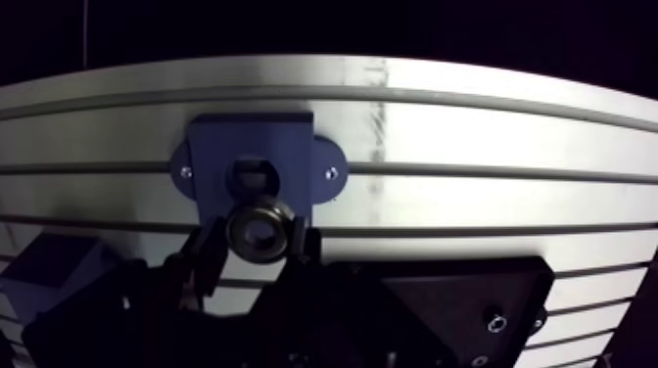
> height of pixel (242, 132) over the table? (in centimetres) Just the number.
2.5
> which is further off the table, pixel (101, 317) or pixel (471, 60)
pixel (101, 317)
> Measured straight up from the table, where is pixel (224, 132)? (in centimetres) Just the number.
2.5
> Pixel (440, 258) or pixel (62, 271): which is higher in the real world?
pixel (62, 271)
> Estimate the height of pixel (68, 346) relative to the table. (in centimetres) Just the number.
17.1
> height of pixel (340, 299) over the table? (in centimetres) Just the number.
14.1
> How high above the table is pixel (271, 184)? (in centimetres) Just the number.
1.7
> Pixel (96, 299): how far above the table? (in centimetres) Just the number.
15.2
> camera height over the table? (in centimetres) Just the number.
23.1
